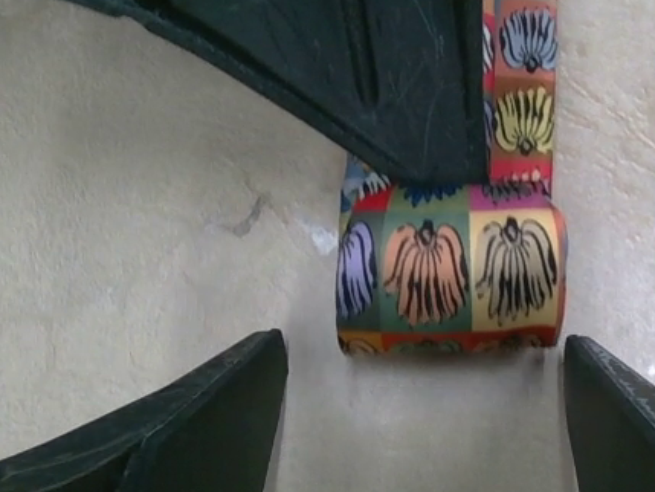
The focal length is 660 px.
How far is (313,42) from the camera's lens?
0.121m

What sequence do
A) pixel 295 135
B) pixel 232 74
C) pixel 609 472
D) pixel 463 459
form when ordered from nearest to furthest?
1. pixel 609 472
2. pixel 232 74
3. pixel 463 459
4. pixel 295 135

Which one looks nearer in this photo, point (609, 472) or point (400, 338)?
point (609, 472)

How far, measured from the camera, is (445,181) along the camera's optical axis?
0.445 feet

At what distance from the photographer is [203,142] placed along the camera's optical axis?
178 mm

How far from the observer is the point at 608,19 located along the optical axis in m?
0.174

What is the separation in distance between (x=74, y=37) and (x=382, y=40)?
4.19 inches

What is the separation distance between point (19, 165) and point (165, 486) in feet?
0.385

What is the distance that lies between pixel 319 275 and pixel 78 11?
0.101m

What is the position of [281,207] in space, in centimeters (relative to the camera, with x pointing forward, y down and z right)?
(17.1, -1.0, -1.1)

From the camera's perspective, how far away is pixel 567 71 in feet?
0.562

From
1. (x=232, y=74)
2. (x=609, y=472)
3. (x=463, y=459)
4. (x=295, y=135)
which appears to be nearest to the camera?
(x=609, y=472)

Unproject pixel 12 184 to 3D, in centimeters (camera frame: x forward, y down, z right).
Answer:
(18.1, -1.5, -7.7)

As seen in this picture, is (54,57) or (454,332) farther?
(54,57)

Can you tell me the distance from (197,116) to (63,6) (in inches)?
2.02

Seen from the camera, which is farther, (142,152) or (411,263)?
(142,152)

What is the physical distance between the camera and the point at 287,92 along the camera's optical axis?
12.8 cm

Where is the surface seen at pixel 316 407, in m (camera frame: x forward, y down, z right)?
(0.156, 0.037, -0.002)

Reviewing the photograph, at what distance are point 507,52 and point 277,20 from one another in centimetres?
7.2

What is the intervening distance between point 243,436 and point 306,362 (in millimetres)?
38

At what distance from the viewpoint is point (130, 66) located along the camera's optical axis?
0.614 feet

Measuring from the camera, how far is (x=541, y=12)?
0.549ft

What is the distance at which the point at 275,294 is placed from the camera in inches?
6.49
